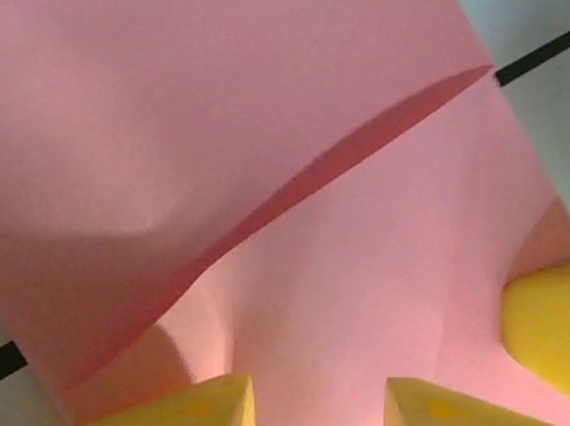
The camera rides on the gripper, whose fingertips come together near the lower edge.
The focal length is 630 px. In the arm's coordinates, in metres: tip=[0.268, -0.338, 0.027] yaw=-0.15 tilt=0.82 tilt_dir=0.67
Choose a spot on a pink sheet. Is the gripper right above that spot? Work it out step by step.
Pink sheet: pixel (155, 46)
Going straight down, the gripper lands at: (269, 390)
Error right in the image ≈ -0.022 m
Error up in the image ≈ 0.055 m
Image right, in the arm's axes = (cos(yaw), sin(yaw)) = (cos(-0.15), sin(-0.15)) = (0.989, -0.149)
Image up, in the arm's axes = (-sin(yaw), cos(yaw)) = (0.149, 0.989)
Move = error right · image right + error up · image up = -0.022 · (0.989, -0.149) + 0.055 · (0.149, 0.989) = (-0.014, 0.058) m
New position = tip + move = (0.268, -0.338) + (-0.014, 0.058) = (0.254, -0.280) m
Distance to move = √((-0.014)² + 0.058²) = 0.060 m
Lined up (within 0.02 m)? 0.060 ≥ 0.02, so no
